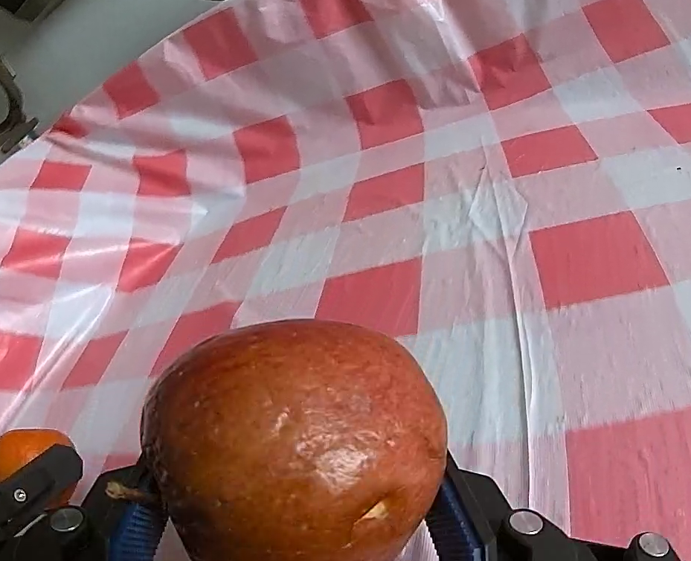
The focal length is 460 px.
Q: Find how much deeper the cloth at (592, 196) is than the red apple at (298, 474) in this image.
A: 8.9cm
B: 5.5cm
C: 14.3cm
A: C
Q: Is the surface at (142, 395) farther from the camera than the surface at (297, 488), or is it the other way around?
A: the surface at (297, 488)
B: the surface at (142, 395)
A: B
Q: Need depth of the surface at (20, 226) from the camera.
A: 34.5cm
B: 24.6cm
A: A
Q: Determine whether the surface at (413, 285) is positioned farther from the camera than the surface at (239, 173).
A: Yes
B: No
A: B
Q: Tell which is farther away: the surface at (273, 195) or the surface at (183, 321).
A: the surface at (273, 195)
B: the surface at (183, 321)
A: A
